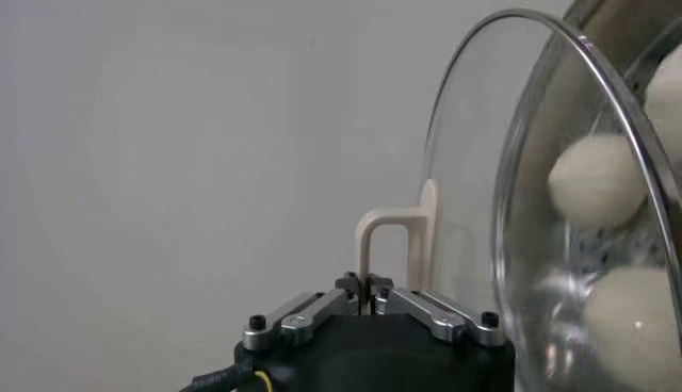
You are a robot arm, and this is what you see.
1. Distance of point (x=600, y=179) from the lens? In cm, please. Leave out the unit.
25.8
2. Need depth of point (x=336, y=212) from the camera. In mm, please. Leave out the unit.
561
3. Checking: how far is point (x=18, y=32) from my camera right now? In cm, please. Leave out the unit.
55.4
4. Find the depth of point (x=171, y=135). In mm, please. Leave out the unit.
557
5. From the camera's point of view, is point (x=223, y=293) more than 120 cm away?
no
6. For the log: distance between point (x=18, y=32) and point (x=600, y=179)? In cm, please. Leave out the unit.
80.8
